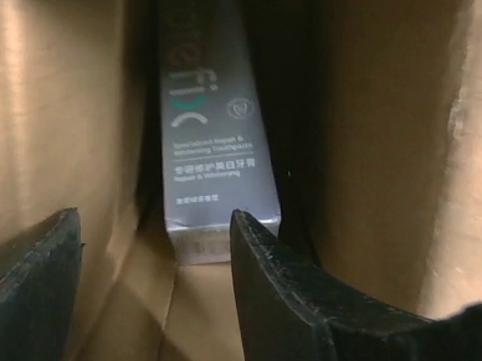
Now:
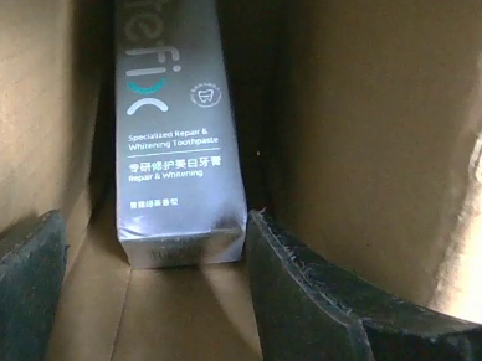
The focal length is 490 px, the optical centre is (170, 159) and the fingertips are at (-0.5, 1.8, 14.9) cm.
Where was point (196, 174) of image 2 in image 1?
[234, 174]
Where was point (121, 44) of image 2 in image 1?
[165, 69]
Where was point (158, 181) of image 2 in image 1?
[200, 181]
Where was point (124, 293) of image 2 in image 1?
[173, 275]
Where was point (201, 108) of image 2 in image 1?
[237, 119]
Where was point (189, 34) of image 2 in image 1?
[223, 57]
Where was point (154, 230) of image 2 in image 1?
[198, 222]
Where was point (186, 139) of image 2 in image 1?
[224, 145]
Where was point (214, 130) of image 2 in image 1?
[248, 137]
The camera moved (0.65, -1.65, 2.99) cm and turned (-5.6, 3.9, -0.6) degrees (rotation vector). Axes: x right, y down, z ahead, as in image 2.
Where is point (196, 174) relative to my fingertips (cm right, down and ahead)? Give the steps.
Match in image 1: (234, 174)
Lens distortion: small
With the camera's turn undone = (234, 174) rotated by (5.6, -3.9, 0.6) degrees = (200, 127)
Disparity in y = 127 − 174 = -47 px
Pixels from centre = 127 − 159 = -32 px
Depth = (focal length × move down − pixels from centre × move ahead) ÷ disparity = (490 × (-1.65) − (-32) × 2.99) ÷ (-47) = (-808.5 − (-95.68)) ÷ (-47) = -712.82 ÷ (-47) = 15.2 cm
Right of the camera = (x − centre x) × depth ÷ focal length = (196 − 170) × 15.2 ÷ 490 = 0.8 cm
Down from the camera = (y − centre y) × depth ÷ focal length = (174 − 159) × 15.2 ÷ 490 = 0.5 cm
Offset = (right, down, depth) − fingertips = (0.8, 0.5, 15.2) − (-0.5, 1.8, 14.9) = (1.3, -1.3, 0.3) cm
Would closing now pinch that exact spot? maybe
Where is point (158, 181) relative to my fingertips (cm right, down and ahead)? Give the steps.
Match in image 1: (200, 181)
Lens distortion: small
With the camera's turn undone = (200, 181) rotated by (5.6, -3.9, 0.6) degrees = (167, 133)
Disparity in y = 133 − 181 = -48 px
Pixels from centre = 133 − 159 = -26 px
Depth = (focal length × move down − pixels from centre × move ahead) ÷ disparity = (490 × (-1.65) − (-26) × 2.99) ÷ (-48) = (-808.5 − (-77.74)) ÷ (-48) = -730.76 ÷ (-48) = 15.2 cm
Right of the camera = (x − centre x) × depth ÷ focal length = (158 − 170) × 15.2 ÷ 490 = -0.4 cm
Down from the camera = (y − centre y) × depth ÷ focal length = (181 − 159) × 15.2 ÷ 490 = 0.7 cm
Offset = (right, down, depth) − fingertips = (-0.4, 0.7, 15.2) − (-0.5, 1.8, 14.9) = (0.1, -1.1, 0.3) cm
Would closing now pinch that exact spot? maybe
